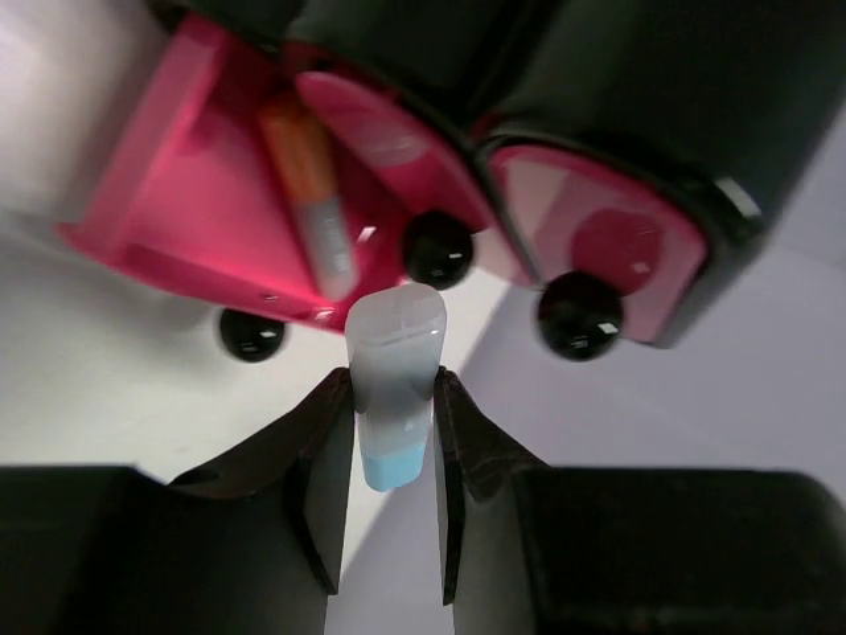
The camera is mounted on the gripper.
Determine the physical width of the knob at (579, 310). 1.1 inches
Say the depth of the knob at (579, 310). 6.5 inches
